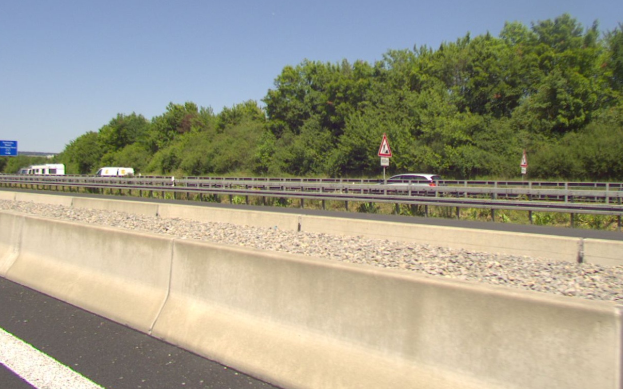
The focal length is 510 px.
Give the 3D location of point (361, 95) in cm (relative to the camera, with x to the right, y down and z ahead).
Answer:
(517, -1002, 5285)

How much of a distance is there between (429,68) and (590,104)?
590 inches

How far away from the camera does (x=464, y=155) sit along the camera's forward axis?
4017 centimetres

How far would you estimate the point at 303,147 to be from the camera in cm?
5375

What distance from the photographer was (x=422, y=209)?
2094 centimetres

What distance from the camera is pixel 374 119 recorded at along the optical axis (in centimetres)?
4836

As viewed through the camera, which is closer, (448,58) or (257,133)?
(448,58)

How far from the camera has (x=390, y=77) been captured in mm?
48119

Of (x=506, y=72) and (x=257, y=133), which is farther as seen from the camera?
(x=257, y=133)

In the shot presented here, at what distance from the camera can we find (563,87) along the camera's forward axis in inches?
1506

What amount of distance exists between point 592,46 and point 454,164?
13488 millimetres

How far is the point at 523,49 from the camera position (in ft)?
148

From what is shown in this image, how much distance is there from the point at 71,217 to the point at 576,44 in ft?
132

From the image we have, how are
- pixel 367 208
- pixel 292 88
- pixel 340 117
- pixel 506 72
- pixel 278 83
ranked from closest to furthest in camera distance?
pixel 367 208 → pixel 506 72 → pixel 340 117 → pixel 292 88 → pixel 278 83

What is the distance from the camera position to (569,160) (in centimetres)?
3587

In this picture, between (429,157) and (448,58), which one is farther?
(448,58)

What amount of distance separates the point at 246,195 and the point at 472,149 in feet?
71.6

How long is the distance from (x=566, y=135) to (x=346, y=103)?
2261cm

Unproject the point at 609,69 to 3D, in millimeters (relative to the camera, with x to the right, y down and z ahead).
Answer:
(22068, -8957, 37638)

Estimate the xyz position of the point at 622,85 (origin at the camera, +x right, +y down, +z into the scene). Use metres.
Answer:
(25.09, -8.50, 41.09)

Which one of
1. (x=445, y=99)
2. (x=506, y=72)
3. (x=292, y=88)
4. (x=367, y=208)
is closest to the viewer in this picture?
(x=367, y=208)

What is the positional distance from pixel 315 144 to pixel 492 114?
1846 centimetres

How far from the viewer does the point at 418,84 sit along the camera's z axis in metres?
50.5
